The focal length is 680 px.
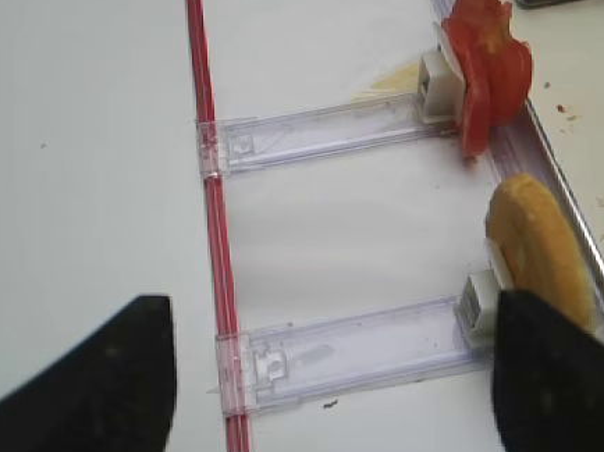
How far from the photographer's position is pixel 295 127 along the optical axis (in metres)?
0.409

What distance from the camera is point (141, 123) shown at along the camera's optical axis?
0.421 m

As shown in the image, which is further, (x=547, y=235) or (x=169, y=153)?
(x=169, y=153)

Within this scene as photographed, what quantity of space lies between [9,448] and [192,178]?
0.329 m

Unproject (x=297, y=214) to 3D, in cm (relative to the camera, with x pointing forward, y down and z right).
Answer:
(37.9, -0.6, -0.3)

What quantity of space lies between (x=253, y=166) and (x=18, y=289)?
0.464ft

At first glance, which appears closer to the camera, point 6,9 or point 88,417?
point 88,417

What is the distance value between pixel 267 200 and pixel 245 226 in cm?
2.0

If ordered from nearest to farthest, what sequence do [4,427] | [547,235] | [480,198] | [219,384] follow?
[4,427], [547,235], [219,384], [480,198]

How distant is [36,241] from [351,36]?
0.752 ft

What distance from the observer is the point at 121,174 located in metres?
0.403

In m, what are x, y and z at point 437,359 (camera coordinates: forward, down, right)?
(0.332, 0.064, 0.066)

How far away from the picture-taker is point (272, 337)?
0.346m

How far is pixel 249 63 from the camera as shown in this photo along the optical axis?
439 millimetres

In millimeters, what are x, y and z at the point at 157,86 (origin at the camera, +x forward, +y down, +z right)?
(434, -89, -92)

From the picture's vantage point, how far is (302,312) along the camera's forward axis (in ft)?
1.150

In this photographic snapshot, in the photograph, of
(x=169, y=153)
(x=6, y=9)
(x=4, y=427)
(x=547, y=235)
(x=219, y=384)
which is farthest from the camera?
(x=6, y=9)

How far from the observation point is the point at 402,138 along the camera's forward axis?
39.8 cm

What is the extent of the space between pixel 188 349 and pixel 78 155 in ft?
0.477

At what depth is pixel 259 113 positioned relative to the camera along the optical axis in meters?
0.417

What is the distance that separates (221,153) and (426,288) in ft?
0.475

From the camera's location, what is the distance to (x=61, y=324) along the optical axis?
36.0cm

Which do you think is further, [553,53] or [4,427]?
[553,53]
